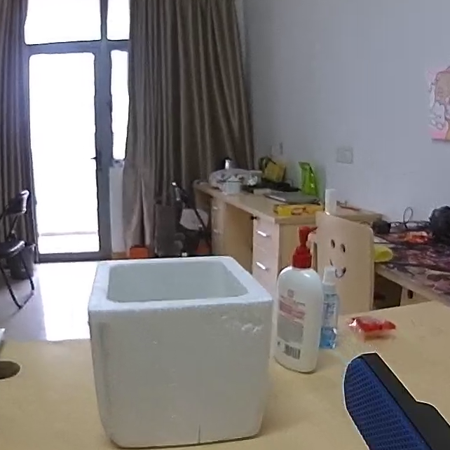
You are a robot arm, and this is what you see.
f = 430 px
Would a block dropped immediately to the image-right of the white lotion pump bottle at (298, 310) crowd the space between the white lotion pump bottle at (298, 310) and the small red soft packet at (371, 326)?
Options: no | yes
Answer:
yes
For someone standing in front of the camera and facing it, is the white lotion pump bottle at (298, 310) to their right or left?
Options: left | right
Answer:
left
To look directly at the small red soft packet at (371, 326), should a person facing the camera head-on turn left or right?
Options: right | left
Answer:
left
